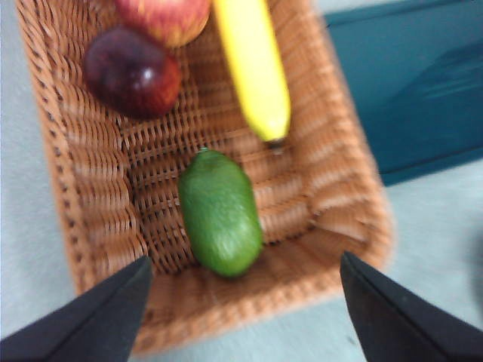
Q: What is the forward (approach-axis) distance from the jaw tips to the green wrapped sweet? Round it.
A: This image doesn't seem to have a green wrapped sweet in it.
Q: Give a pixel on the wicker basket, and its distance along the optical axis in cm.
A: 333,181, 25 centimeters
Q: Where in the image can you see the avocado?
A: 219,211
